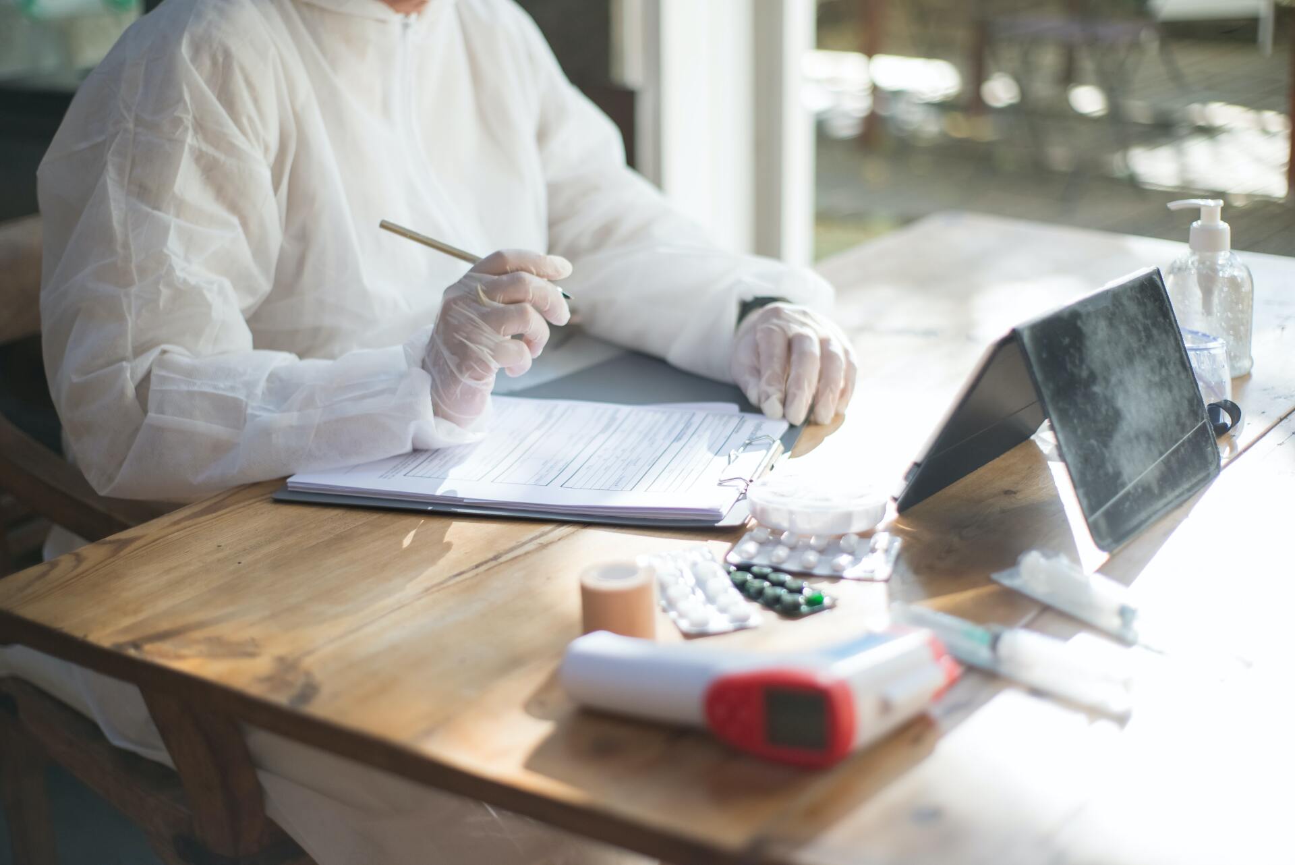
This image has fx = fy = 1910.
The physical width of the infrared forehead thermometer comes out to 4 cm.
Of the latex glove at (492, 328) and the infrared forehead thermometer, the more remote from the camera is the latex glove.
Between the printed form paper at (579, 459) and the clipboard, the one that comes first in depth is the printed form paper.
